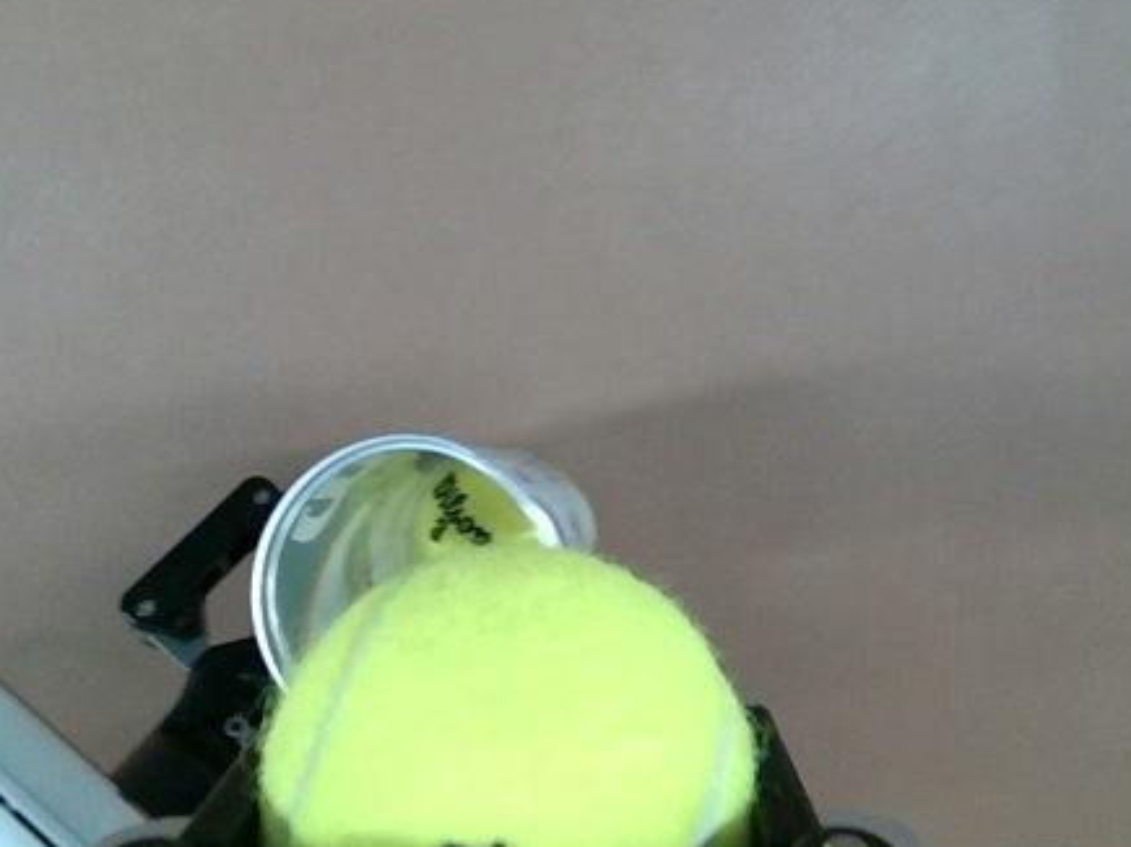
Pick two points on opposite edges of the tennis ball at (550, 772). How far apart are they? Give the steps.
Real size: about 6.1 cm
Edge pixels: (261, 772), (752, 772)
Size in pixels = 752 - 261 = 491 px
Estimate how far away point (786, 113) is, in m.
0.426
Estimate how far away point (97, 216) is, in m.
0.427
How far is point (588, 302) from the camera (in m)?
0.435
